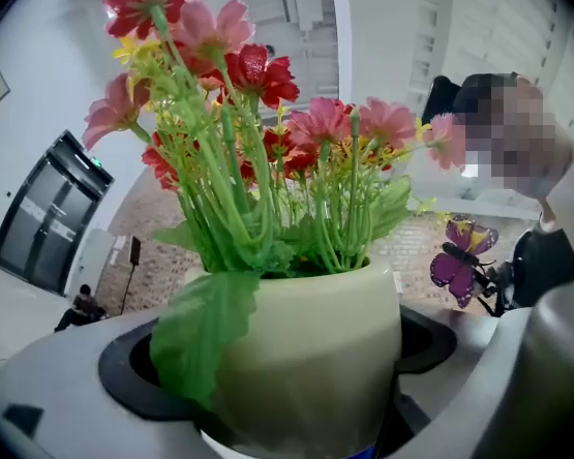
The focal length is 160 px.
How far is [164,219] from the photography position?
7.718 feet

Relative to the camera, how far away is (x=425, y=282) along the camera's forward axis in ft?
4.170

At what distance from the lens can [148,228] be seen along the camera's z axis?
2343mm

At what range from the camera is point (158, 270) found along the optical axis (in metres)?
1.884

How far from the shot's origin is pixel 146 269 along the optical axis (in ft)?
6.340

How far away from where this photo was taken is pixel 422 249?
1440mm

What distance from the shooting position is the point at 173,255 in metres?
1.959
